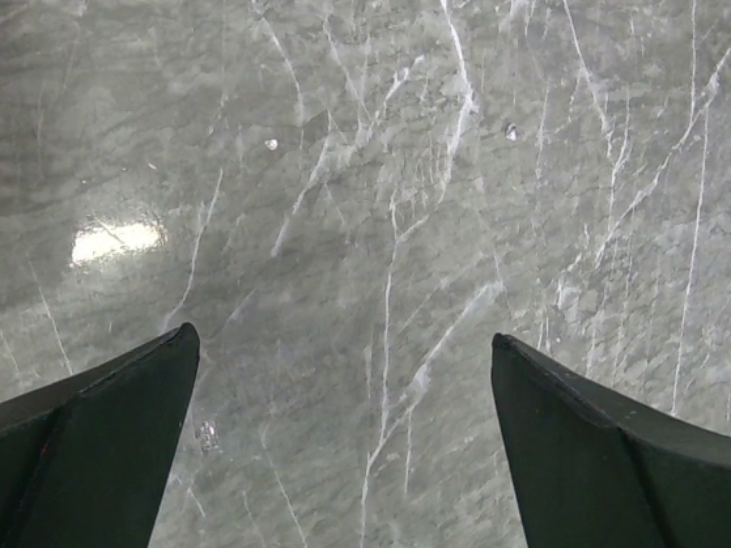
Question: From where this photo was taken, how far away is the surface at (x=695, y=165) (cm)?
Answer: Approx. 45.1 centimetres.

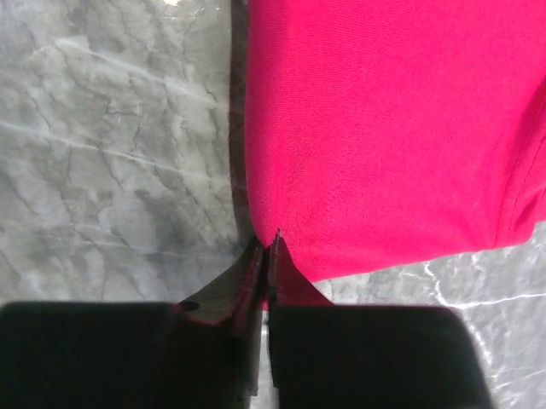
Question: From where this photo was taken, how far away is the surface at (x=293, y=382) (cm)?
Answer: Approx. 2.9 centimetres.

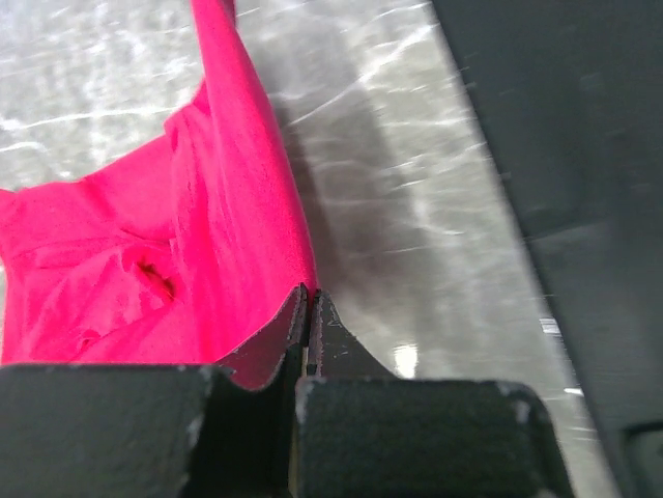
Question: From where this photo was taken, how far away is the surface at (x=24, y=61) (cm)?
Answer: Approx. 44.1 centimetres.

